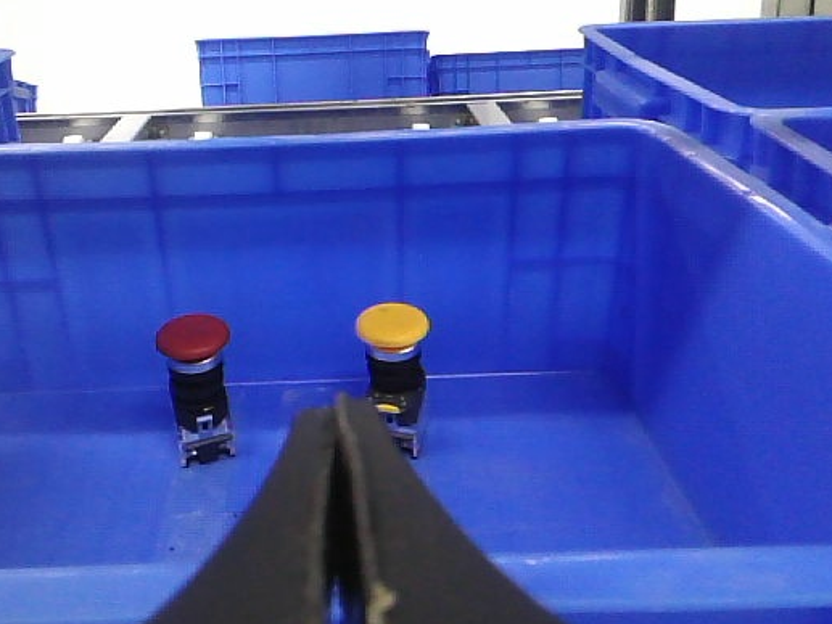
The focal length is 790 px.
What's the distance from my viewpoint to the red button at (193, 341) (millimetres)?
411 mm.
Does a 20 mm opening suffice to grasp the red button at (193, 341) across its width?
No.
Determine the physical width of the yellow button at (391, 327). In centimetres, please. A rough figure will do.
4 cm.
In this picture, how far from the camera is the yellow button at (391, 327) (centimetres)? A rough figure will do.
41 cm.
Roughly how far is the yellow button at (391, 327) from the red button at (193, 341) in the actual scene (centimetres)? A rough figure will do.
10 cm.
